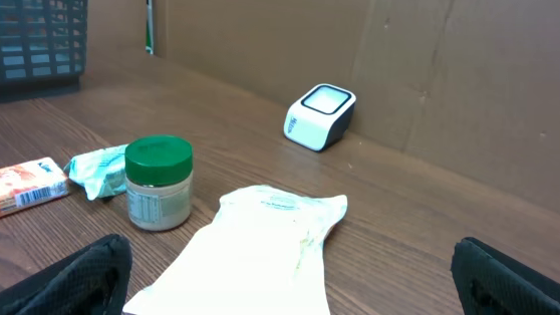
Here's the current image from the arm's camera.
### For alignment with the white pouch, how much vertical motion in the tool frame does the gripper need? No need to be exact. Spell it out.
Six inches down.

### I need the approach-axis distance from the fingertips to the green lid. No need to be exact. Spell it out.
Nine inches.

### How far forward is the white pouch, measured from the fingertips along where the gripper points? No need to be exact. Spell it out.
Six inches.

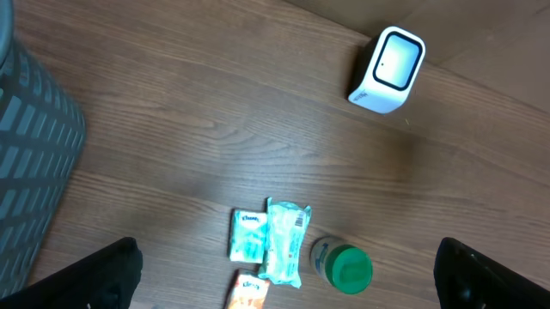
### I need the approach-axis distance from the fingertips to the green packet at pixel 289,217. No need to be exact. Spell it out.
Eleven inches.

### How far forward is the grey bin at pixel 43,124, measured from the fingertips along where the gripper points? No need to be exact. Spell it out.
Seven inches.

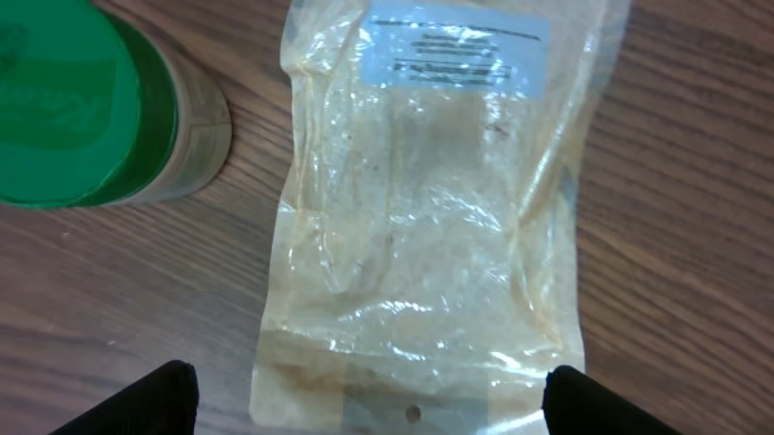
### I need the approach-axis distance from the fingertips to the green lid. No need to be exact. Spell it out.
Two inches.

